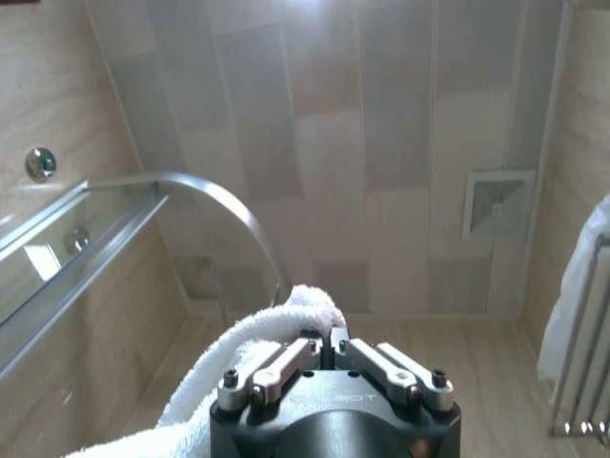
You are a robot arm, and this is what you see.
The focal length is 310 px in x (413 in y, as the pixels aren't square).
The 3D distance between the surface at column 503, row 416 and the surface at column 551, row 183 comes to 2.4 feet.
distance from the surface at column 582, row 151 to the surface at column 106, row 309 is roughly 6.3 feet
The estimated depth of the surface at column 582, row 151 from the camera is 3.4 feet.
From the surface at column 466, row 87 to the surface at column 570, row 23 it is 1.1 feet.
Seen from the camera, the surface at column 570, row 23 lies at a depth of 3.5 feet.
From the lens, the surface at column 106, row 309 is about 4.5 feet away.
